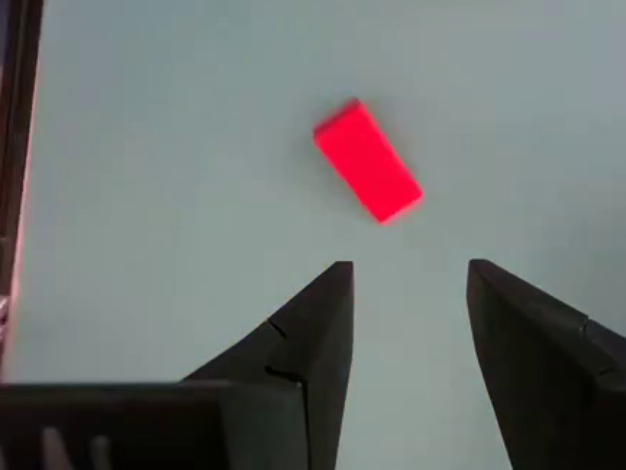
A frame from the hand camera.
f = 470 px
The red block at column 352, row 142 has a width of 2.8 cm.
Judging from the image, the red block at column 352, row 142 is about 6.0 cm long.
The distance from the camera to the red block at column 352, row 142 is 23.4 cm.
